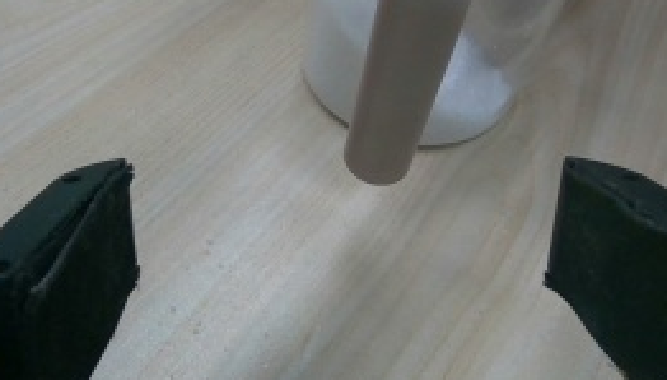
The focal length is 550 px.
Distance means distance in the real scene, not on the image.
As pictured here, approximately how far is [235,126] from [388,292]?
0.075m

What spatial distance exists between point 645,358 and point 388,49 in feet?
0.243

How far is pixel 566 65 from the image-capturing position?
0.232 m

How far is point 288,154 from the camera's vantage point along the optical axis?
0.603ft

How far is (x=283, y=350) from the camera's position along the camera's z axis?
0.145m

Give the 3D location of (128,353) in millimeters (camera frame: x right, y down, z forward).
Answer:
(-52, 41, 139)

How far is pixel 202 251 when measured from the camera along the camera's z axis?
15.8 cm

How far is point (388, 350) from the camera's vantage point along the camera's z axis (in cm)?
15.0

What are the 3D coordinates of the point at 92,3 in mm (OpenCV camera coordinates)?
(-98, -75, 213)

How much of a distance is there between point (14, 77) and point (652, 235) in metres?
0.194

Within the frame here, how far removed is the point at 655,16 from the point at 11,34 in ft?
0.923

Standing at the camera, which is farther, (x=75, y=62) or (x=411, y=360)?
(x=75, y=62)

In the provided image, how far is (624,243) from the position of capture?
8.1 cm

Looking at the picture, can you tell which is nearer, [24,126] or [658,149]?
[24,126]

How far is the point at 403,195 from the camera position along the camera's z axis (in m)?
0.181

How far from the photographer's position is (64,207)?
76mm

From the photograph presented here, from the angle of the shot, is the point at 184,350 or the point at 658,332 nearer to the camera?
the point at 658,332

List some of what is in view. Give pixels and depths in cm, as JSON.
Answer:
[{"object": "beige handle", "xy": [411, 49], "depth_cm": 11.9}]
